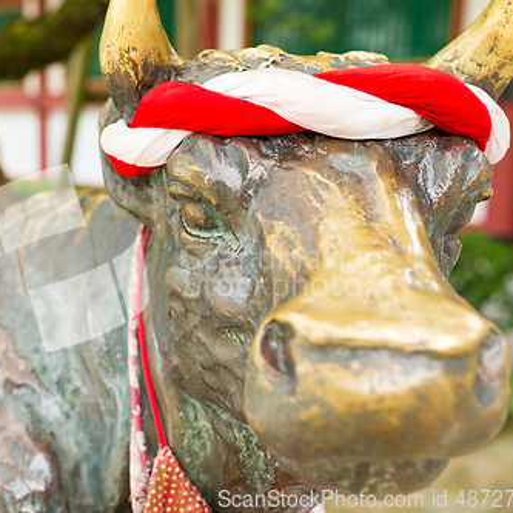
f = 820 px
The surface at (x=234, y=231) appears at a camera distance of 0.731 m.
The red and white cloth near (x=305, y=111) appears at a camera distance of 0.693 m.
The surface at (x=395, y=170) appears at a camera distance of 0.710 m.
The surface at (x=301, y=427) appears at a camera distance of 0.615 m.
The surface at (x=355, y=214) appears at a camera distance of 0.679 m.
